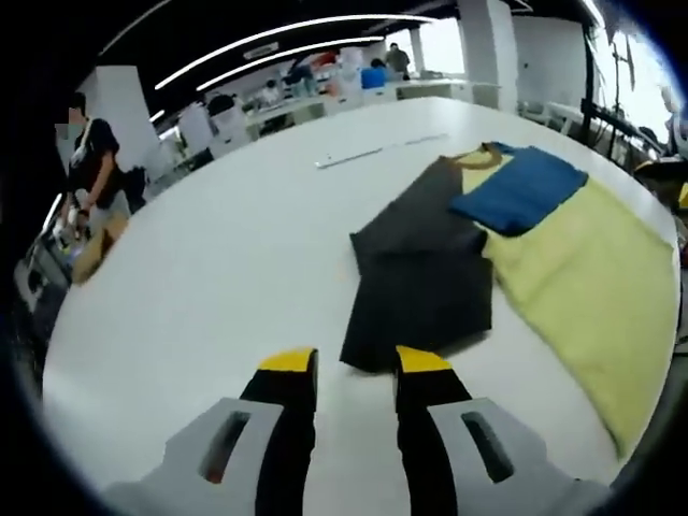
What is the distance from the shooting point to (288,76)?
4376 millimetres

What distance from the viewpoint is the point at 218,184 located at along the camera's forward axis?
50.5 cm

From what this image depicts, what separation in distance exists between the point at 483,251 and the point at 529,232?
0.067 metres

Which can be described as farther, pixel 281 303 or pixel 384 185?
pixel 384 185

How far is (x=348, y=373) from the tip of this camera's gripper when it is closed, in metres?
0.034

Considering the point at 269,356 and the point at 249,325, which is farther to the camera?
the point at 249,325

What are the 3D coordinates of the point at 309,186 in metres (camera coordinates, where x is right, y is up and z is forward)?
(-0.070, 0.107, 0.346)

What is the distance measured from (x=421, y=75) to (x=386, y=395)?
444.9 centimetres

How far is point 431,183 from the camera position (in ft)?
0.906

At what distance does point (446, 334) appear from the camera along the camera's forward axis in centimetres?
13.1

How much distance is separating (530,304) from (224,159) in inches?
38.11

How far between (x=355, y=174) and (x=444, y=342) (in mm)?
286

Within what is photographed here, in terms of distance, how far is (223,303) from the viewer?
20.3cm

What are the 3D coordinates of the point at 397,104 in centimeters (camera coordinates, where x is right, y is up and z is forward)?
(18.1, 61.9, 78.9)

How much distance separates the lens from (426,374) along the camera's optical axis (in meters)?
0.086

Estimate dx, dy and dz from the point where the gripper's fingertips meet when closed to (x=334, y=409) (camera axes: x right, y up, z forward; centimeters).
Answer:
(-1.0, -5.2, 0.1)

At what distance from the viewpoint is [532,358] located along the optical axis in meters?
0.111

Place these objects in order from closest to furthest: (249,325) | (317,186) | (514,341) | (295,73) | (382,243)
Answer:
1. (514,341)
2. (249,325)
3. (382,243)
4. (317,186)
5. (295,73)

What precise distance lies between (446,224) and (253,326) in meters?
0.205

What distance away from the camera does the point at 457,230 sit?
0.203 metres

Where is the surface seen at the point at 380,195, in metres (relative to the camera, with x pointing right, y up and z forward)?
(0.034, 0.075, 0.284)

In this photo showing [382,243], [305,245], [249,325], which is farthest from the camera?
[305,245]

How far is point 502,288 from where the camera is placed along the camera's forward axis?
155mm

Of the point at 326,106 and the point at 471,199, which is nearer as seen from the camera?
the point at 471,199

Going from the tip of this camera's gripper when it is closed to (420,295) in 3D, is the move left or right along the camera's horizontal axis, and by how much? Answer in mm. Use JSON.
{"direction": "right", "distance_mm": 47}

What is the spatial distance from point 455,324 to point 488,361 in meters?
0.038

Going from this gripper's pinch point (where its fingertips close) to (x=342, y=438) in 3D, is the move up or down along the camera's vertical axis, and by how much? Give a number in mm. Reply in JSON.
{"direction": "down", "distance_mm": 67}
